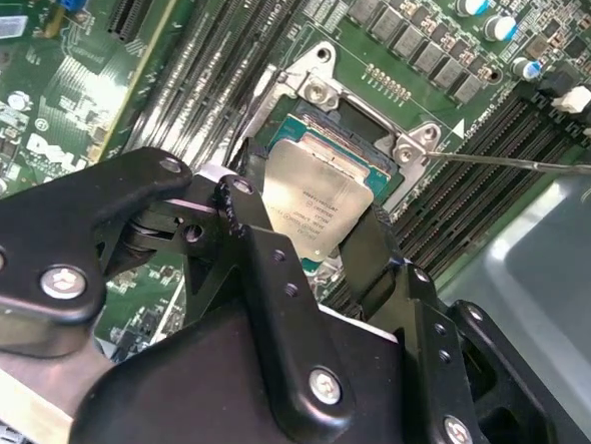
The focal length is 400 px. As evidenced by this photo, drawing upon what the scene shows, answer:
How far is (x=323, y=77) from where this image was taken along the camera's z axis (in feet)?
0.512

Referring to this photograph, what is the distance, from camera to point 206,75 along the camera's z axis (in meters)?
0.154

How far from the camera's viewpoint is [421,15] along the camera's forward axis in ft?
0.485

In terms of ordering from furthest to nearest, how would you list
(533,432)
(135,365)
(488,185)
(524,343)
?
(488,185), (524,343), (533,432), (135,365)

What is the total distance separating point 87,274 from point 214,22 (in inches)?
4.56

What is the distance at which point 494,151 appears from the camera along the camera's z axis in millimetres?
174

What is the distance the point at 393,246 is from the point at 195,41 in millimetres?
105

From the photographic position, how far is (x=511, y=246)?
192mm

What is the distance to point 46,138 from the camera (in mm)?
166

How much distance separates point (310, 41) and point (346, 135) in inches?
1.53

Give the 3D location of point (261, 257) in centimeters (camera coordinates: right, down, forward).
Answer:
(-0.7, 0.7, 8.5)

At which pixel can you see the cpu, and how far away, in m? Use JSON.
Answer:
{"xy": [317, 202], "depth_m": 0.150}

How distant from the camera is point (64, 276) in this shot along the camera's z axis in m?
0.062

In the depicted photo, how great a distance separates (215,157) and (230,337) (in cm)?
11.2

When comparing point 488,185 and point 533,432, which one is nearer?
point 533,432

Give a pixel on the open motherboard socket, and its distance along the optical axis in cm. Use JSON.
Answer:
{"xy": [362, 142], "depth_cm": 16.6}

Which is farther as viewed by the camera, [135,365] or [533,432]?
[533,432]

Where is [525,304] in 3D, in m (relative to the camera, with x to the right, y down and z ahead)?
(0.097, 0.035, 0.169)

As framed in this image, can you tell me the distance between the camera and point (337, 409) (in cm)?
6.2
